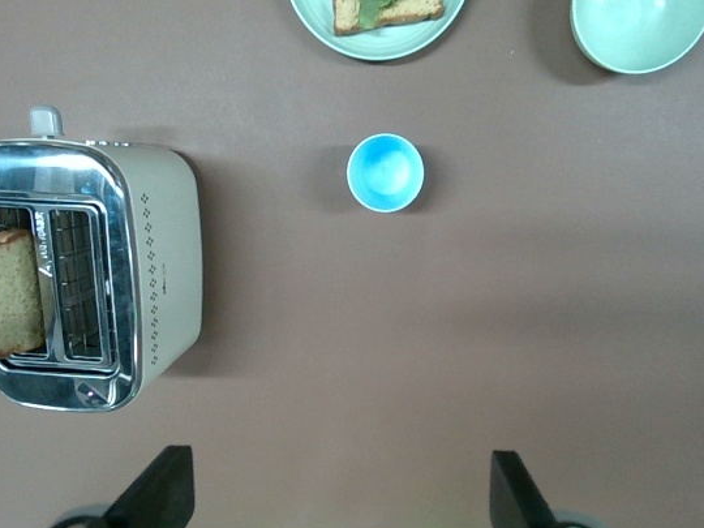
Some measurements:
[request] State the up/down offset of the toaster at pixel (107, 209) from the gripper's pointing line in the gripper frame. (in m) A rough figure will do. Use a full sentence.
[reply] Seen from the wrist camera, the toaster at pixel (107, 209) sits off the gripper axis vertically, at 0.11 m up.
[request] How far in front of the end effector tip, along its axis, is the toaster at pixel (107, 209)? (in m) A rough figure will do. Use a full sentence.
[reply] The forward offset of the toaster at pixel (107, 209) from the gripper's fingertips along the gripper's pointing direction is 0.27 m.
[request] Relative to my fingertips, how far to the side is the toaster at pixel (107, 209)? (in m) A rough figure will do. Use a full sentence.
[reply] Lining my fingers up with the toaster at pixel (107, 209) takes a sideways move of 0.22 m to the left.
